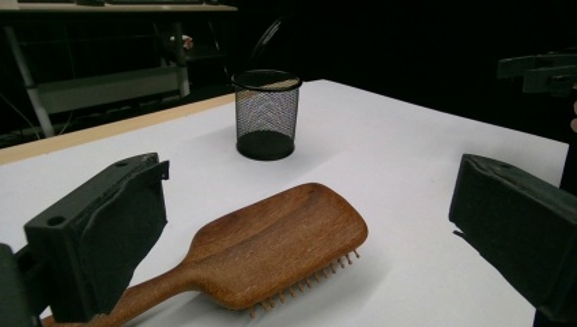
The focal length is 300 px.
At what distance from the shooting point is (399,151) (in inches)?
17.37

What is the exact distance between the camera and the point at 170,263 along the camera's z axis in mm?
242

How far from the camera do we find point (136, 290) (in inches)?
7.36

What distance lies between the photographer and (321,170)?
1.253 ft

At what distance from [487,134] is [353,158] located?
0.29 m

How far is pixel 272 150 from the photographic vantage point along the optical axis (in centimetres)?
39.2

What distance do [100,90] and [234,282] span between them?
1.57 m

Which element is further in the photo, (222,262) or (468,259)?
(468,259)

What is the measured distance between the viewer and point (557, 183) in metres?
0.39

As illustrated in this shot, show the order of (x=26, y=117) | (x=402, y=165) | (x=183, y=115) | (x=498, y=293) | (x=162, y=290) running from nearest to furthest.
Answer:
(x=162, y=290), (x=498, y=293), (x=402, y=165), (x=183, y=115), (x=26, y=117)

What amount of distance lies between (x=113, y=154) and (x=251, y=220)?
0.25 m

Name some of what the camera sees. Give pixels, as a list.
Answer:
- mesh cup [266, 113]

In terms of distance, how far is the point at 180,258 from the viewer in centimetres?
24.7

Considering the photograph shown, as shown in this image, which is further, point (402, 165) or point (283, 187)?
point (402, 165)

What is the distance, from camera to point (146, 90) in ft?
5.00

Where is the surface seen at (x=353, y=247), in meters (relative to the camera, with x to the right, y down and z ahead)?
(0.048, 0.061, 0.218)

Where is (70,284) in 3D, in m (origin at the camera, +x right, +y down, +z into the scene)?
(-0.046, 0.025, 0.062)

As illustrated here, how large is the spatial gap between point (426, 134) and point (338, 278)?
1.177ft
